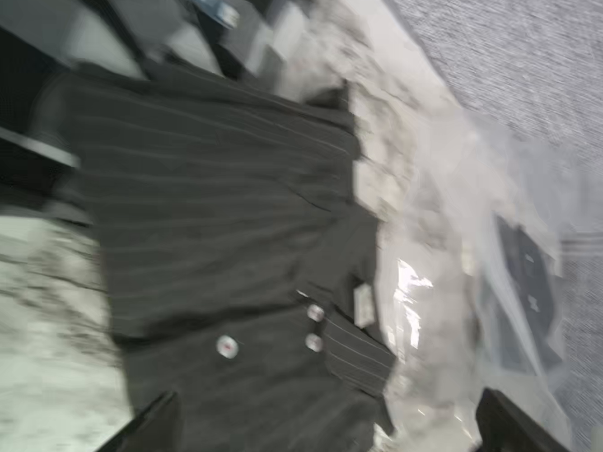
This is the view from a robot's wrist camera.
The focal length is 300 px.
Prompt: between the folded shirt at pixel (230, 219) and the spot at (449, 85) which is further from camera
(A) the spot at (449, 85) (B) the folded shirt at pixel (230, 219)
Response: (A)

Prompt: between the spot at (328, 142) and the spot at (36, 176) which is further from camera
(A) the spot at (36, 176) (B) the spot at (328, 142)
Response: (B)

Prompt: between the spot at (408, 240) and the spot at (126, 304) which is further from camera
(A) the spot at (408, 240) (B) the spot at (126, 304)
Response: (A)

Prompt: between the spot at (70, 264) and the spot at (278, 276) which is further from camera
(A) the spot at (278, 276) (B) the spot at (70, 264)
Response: (A)

